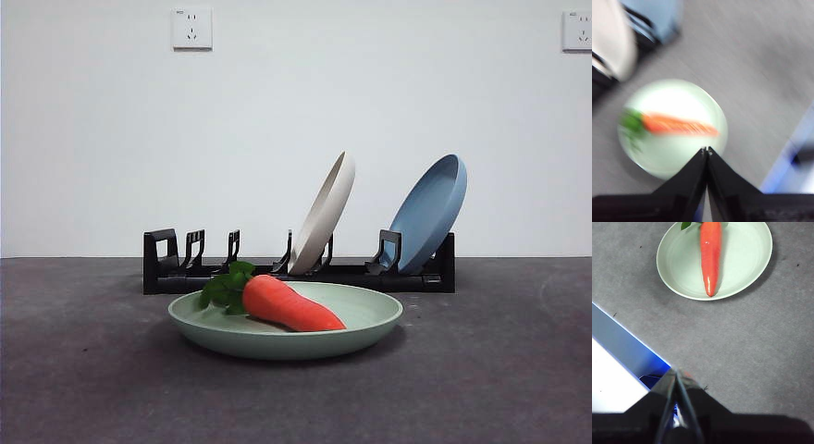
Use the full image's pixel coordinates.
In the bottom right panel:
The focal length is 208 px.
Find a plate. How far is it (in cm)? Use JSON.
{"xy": [677, 266], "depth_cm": 40.0}
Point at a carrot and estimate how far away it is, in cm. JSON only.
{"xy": [710, 254], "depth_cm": 34.9}
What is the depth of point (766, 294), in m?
0.34
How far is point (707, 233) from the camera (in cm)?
35.7
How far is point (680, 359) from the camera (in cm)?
33.7
